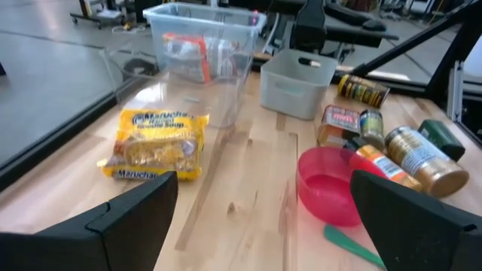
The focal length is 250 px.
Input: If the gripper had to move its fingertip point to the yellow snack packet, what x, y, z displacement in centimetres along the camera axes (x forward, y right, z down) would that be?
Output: (22.7, -12.5, -1.8)
